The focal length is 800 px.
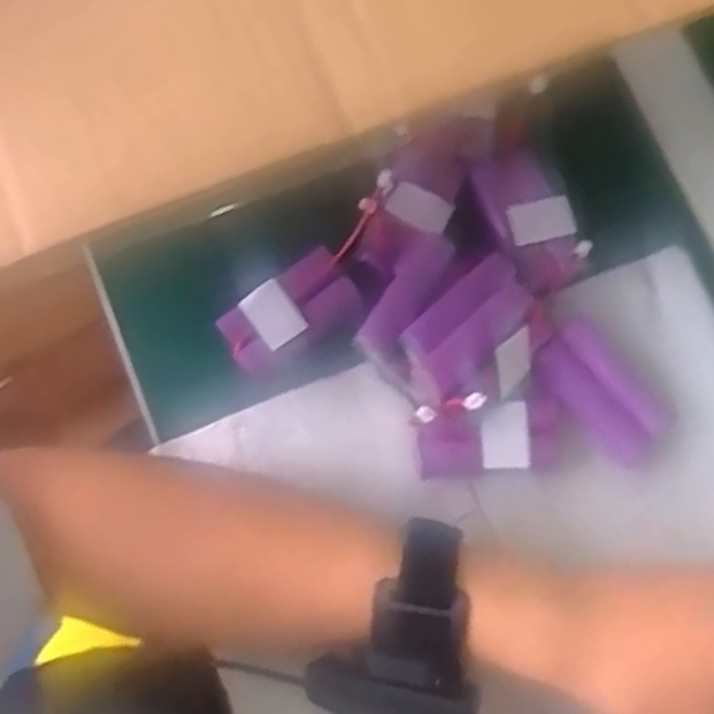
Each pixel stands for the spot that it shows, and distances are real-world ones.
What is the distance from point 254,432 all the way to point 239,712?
12.2 cm

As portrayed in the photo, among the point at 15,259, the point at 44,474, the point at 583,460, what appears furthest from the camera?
the point at 583,460

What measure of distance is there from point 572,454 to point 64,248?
239mm

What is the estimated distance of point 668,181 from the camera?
0.391m

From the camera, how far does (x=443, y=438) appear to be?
1.183ft

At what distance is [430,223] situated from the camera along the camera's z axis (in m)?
0.386

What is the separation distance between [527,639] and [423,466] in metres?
0.093

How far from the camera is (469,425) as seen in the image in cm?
35.7

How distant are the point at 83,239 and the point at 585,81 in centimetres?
25.8

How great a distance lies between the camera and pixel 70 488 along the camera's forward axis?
0.322 metres

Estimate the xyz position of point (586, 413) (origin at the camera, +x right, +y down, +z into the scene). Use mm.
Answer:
(106, 26, 369)

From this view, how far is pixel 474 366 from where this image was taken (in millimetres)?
348

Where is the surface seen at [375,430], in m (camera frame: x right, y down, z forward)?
(0.009, 0.034, 0.373)

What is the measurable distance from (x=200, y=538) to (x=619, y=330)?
218 millimetres

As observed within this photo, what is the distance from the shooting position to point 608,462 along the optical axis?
365 mm

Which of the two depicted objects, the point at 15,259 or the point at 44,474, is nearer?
the point at 15,259

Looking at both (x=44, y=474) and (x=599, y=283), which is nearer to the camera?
(x=44, y=474)

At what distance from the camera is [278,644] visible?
12.65 inches

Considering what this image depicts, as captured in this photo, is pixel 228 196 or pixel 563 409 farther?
pixel 563 409

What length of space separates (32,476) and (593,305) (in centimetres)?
26.7

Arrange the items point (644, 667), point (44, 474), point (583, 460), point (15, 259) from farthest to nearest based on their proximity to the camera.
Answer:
point (583, 460)
point (44, 474)
point (644, 667)
point (15, 259)

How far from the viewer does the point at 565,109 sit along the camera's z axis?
38.3 cm

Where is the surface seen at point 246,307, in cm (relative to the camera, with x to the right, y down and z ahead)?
(-5.3, -2.4, 37.9)
